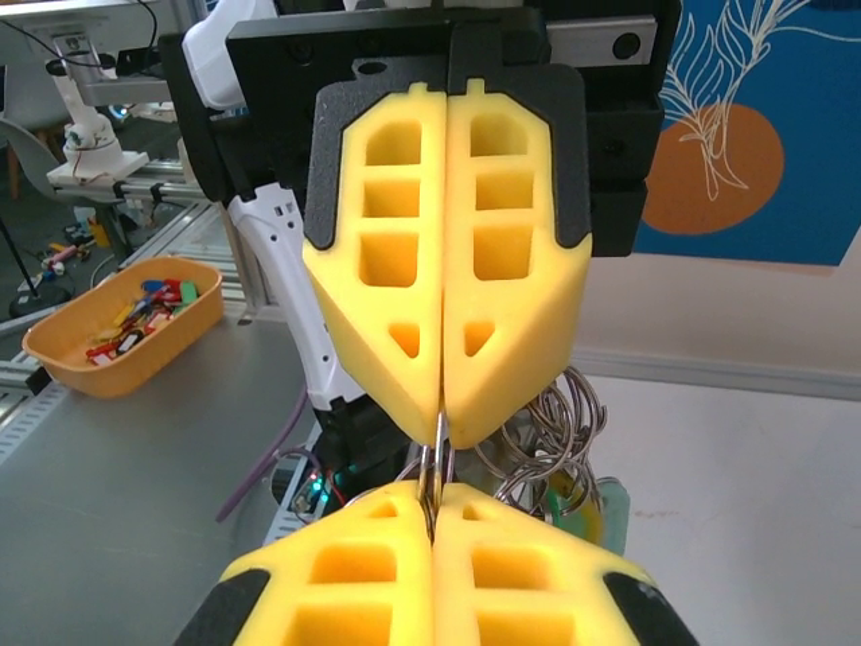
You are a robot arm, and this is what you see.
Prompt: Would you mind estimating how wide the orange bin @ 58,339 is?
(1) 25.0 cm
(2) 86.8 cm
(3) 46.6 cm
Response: (1)

